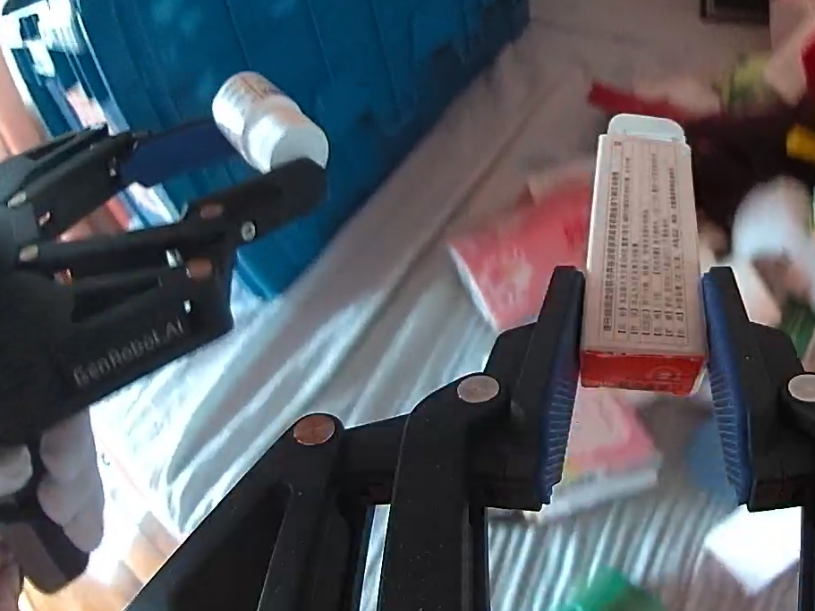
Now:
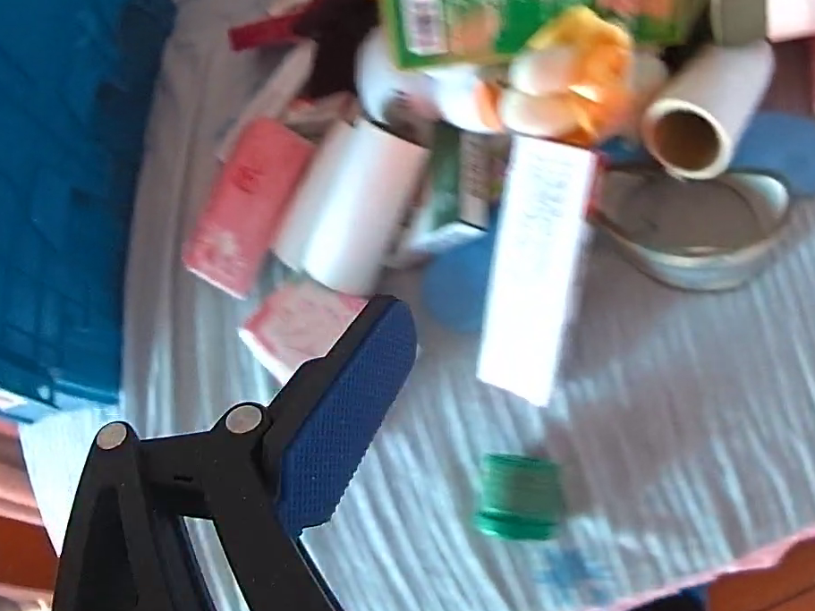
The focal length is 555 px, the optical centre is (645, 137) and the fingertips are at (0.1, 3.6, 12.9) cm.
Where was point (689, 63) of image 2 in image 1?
out of view
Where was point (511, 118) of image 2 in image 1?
out of view
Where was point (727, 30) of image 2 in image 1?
out of view
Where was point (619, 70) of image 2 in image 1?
out of view
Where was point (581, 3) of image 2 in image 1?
out of view
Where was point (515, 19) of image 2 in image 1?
out of view
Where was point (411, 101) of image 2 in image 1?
[790, 269]
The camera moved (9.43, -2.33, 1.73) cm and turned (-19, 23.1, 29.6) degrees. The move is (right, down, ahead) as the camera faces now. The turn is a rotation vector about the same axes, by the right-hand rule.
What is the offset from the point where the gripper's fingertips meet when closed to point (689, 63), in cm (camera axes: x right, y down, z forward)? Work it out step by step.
Same point in image 1: out of view, so can't triangulate
Estimated depth ≈ 30.9 cm
Right of the camera = (x - centre x) · depth / focal length = (689 - 645) · 30.9 / 555 = 2.4 cm
Down from the camera = (y - centre y) · depth / focal length = (63 - 137) · 30.9 / 555 = -4.1 cm
Offset = (right, down, depth) - fingertips = (2.4, -4.1, 30.9) - (0.1, 3.6, 12.9) = (2.3, -7.7, 18.0) cm
Would the fingertips close on that exact spot? no
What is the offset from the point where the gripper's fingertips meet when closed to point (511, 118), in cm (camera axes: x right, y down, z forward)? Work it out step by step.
Same point in image 1: out of view, so can't triangulate
Estimated depth ≈ 25.3 cm
Right of the camera ≈ -6.3 cm
Down from the camera ≈ -0.9 cm
Offset = (right, down, depth) - fingertips = (-6.3, -0.9, 25.3) - (0.1, 3.6, 12.9) = (-6.4, -4.5, 12.4) cm
Would the fingertips close on that exact spot? no
